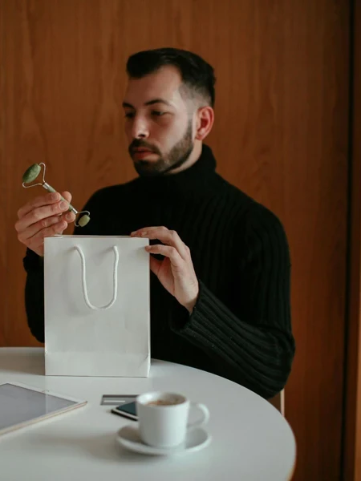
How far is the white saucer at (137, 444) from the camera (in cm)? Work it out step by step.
Edge pixels: (116, 438), (210, 442)
Actual size parallel to the image plane ≈ 12.4 cm
Size in pixels = √((210 - 116)² + (442 - 438)²) = 94 px
Focal length ≈ 620 px
Depth = focal length × actual size / size in pixels = 620 × 12.4 / 94 = 81.8 cm
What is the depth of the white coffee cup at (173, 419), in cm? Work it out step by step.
Edge pixels: (137, 417), (209, 417)
Actual size parallel to the image plane ≈ 9.2 cm
Size in pixels = 209 - 137 = 72 px
Depth = focal length × actual size / size in pixels = 620 × 9.2 / 72 = 79.2 cm
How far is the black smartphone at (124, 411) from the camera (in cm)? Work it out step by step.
Edge pixels: (110, 410), (136, 410)
Actual size parallel to the image plane ≈ 4.0 cm
Size in pixels = 136 - 110 = 26 px
Depth = focal length × actual size / size in pixels = 620 × 4.0 / 26 = 95.4 cm
